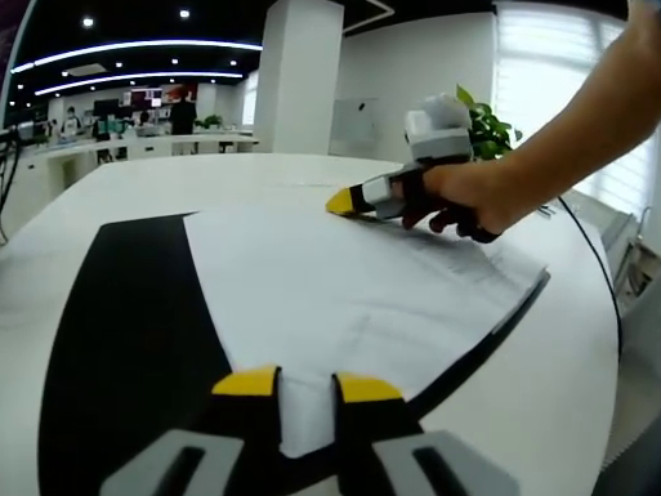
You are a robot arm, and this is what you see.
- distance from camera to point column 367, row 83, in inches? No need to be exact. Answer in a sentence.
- Measured from the camera, point column 367, row 83 is 126in away.
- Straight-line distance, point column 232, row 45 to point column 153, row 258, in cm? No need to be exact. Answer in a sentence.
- The estimated distance from point column 153, row 258 to point column 232, row 45 is 547cm.
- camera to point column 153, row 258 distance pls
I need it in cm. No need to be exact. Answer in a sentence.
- Point column 153, row 258 lies at roughly 20cm from the camera.
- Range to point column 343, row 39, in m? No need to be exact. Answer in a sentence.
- Point column 343, row 39 is at a depth of 3.43m.
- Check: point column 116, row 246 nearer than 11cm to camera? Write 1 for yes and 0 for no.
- 0
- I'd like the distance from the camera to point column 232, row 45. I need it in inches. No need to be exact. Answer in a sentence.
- Point column 232, row 45 is at a depth of 149in.
